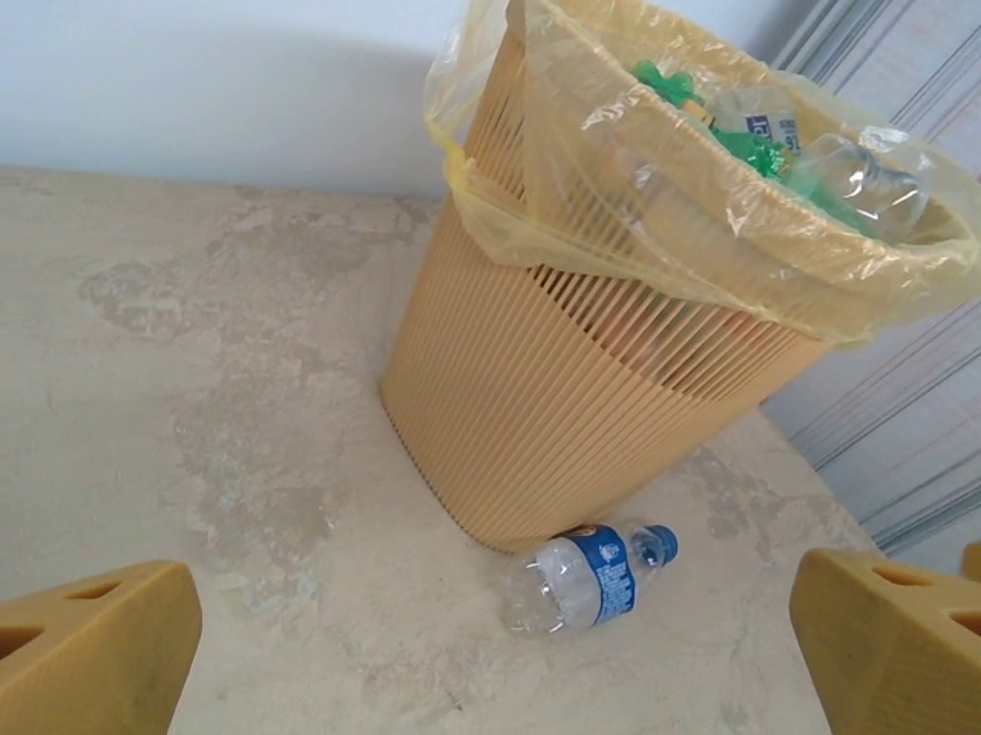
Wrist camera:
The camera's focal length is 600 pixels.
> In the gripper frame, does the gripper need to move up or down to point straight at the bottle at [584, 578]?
Down
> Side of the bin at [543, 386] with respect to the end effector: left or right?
Right
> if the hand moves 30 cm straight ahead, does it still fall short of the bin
No
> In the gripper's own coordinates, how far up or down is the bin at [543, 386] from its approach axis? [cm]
8.2 cm down
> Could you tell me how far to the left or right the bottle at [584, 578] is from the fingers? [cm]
6.2 cm right
